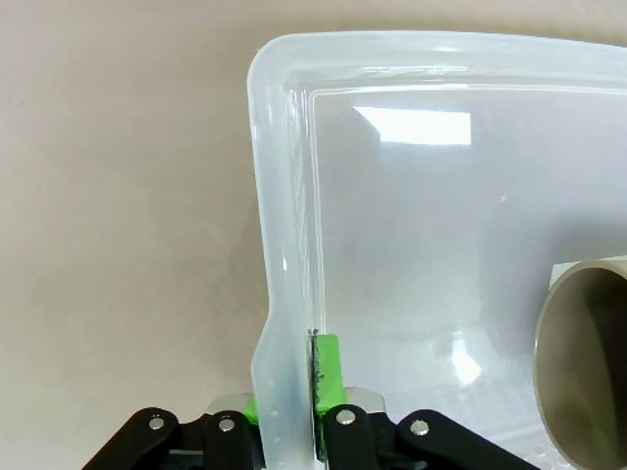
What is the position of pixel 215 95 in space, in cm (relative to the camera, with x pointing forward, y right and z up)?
(16.1, -3.5, 5.0)

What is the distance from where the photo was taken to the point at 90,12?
0.479 feet

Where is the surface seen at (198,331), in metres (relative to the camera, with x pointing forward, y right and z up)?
(0.199, -0.050, -0.043)

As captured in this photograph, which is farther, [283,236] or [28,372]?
[28,372]

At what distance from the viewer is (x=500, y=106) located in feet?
0.529

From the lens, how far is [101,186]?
0.564 ft

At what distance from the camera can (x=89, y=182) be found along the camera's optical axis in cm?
17.1

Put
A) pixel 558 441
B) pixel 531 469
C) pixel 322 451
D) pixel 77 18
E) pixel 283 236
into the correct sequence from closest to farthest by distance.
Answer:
pixel 531 469, pixel 322 451, pixel 283 236, pixel 77 18, pixel 558 441

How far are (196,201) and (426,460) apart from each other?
4.97 inches

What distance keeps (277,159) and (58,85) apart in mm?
103

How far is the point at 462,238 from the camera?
0.181m

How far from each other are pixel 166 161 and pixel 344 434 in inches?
4.73

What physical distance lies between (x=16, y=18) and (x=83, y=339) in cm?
14.7

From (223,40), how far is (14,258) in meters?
0.135

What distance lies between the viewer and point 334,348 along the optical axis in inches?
5.27

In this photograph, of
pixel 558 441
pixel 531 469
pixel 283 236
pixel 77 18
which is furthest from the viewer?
pixel 558 441

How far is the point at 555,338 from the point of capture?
18.5 centimetres

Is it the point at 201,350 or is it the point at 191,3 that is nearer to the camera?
the point at 191,3

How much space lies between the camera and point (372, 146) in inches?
6.46

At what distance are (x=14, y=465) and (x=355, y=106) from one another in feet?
1.001

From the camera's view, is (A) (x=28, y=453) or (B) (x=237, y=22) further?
(A) (x=28, y=453)

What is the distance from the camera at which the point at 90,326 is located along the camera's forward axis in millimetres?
197

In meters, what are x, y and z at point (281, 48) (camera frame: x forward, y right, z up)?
(0.111, -0.008, 0.047)
